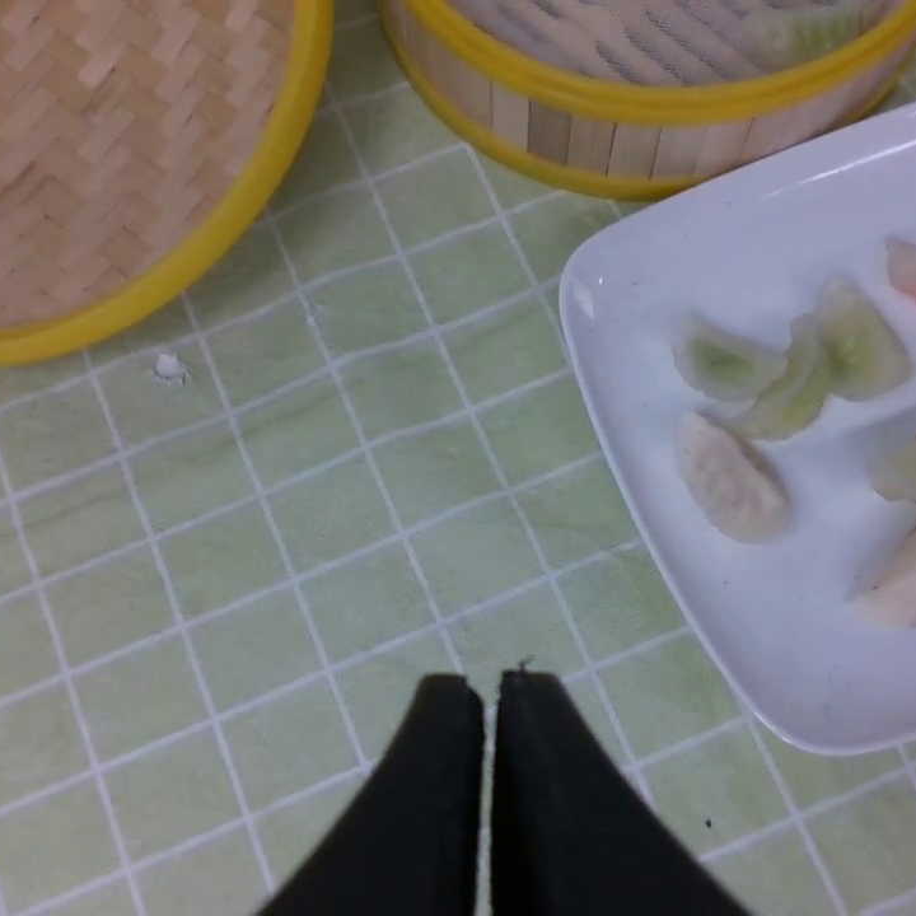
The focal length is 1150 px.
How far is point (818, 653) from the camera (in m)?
0.44
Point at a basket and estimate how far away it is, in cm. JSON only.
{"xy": [612, 138], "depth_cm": 46.7}
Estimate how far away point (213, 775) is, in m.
0.44
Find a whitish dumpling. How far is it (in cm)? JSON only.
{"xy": [730, 481], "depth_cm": 44.8}
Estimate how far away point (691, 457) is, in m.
0.46
